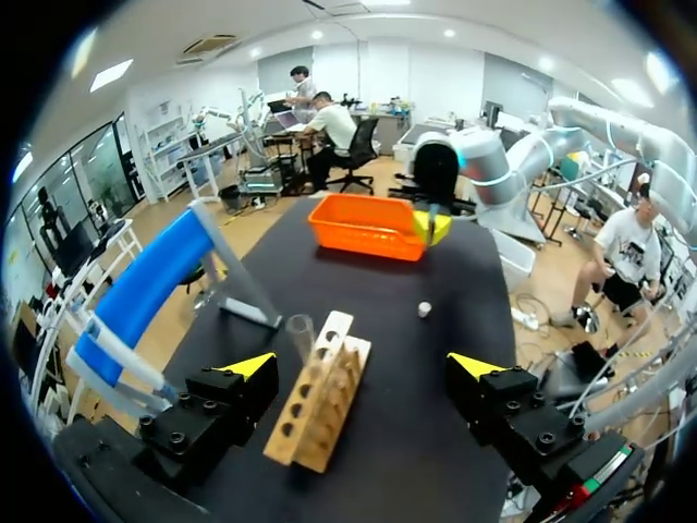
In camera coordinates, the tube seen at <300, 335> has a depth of 0.20 metres.
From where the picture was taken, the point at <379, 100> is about 3.90 metres away.
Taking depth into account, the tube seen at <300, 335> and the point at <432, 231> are 0.19 metres apart.
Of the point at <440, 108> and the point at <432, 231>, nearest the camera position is the point at <432, 231>.
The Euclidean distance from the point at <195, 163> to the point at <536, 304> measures 4.97 metres.
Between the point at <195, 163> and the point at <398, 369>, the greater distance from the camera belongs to the point at <195, 163>.
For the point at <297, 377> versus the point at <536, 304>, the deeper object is the point at <536, 304>.
